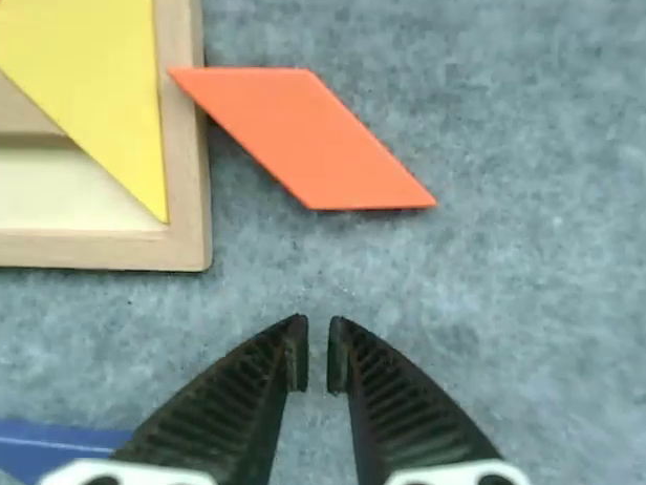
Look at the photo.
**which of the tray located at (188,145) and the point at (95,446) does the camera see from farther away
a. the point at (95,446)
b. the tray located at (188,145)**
a.

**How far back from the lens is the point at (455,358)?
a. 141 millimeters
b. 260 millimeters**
a.

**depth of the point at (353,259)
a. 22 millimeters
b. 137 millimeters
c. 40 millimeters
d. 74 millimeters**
b.

